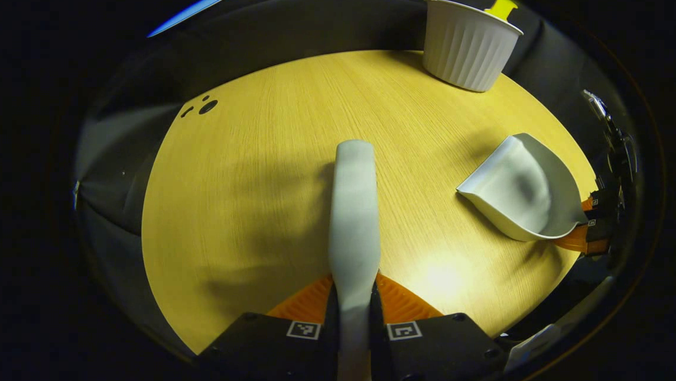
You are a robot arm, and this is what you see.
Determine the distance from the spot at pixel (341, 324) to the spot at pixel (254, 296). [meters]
Estimated: 0.116 m.
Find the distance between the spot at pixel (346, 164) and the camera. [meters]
Roughly 0.145 m.
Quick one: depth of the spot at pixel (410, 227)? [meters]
The depth is 0.179 m.
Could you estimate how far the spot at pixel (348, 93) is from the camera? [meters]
Roughly 0.289 m.
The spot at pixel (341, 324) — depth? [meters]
About 0.091 m.
